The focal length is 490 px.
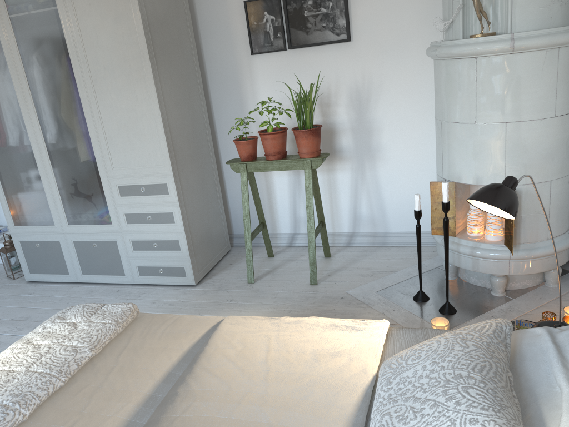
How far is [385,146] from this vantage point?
3.33m

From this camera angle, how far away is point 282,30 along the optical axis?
3.25 metres

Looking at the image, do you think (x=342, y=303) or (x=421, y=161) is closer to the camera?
(x=342, y=303)

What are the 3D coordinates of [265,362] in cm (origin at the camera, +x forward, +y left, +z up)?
(136, 5, -39)

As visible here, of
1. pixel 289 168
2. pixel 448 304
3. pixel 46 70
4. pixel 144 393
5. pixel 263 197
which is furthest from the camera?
pixel 46 70

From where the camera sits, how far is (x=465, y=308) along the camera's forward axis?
2.61 m

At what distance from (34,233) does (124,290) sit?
815 millimetres

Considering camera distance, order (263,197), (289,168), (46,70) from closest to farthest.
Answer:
(289,168) < (263,197) < (46,70)

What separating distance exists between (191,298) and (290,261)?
76 cm

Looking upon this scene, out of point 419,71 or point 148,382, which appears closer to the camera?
point 148,382

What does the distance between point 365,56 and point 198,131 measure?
1.21 metres

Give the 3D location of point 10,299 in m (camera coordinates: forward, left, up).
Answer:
(3.46, 1.92, -0.54)

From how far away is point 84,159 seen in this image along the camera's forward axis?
5022 mm

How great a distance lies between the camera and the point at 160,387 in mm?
1402

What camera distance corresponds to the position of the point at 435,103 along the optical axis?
2679 mm

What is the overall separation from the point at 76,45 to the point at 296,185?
1.68m

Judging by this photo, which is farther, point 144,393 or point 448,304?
point 448,304

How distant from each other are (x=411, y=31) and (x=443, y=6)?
1.67ft

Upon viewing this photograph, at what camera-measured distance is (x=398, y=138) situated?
3.29 metres

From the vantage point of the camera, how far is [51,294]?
3.46 meters

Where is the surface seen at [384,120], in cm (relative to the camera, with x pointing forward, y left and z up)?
(328, -66, 68)

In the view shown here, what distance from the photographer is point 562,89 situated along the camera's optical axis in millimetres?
2306

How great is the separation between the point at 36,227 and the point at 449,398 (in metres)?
3.31
